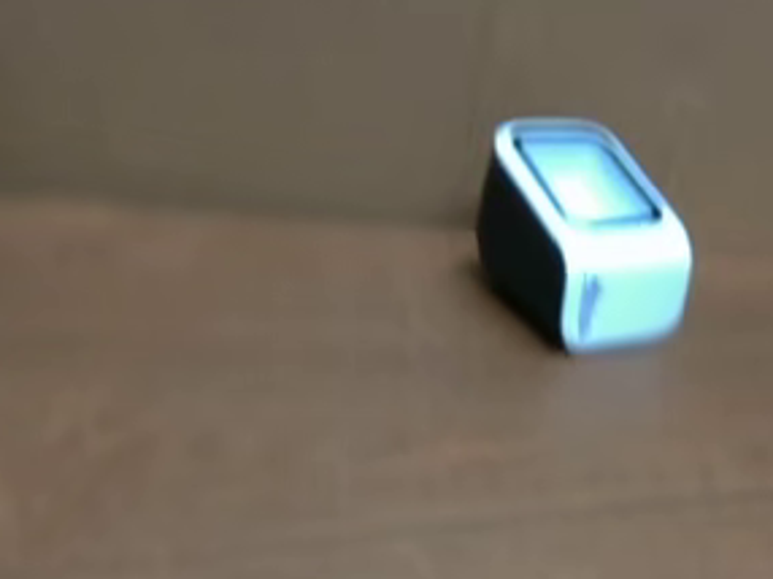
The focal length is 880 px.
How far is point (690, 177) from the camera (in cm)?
62.3
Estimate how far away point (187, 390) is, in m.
0.409
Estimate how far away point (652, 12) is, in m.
0.556
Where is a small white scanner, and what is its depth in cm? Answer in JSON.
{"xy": [582, 236], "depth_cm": 46.3}
